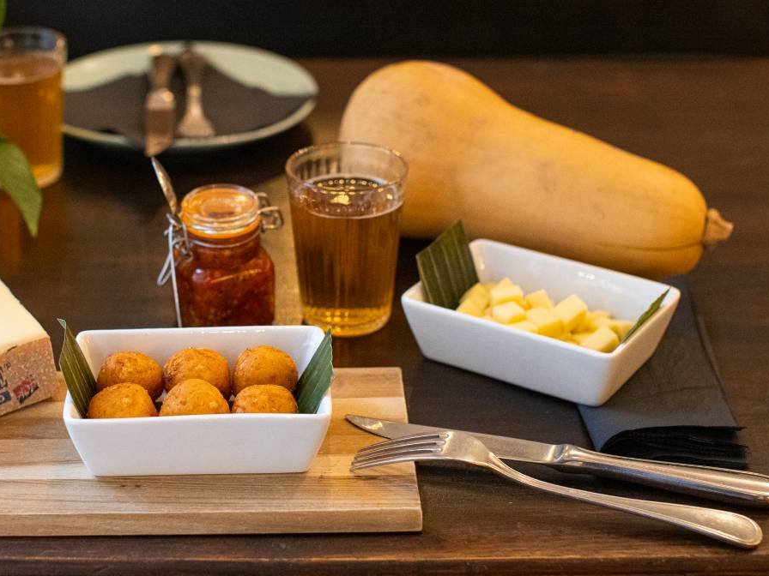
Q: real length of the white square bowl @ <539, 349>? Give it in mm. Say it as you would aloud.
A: one hundred forty-four millimetres
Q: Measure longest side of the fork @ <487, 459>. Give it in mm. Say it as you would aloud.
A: two hundred seven millimetres
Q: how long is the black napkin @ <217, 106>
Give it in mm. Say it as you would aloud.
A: one hundred eighty-one millimetres
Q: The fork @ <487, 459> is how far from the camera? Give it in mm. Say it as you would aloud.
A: eight hundred eighty-one millimetres
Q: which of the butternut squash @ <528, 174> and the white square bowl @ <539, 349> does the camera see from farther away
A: the butternut squash
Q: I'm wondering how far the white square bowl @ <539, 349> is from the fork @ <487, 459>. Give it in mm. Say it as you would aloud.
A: eighty-five millimetres
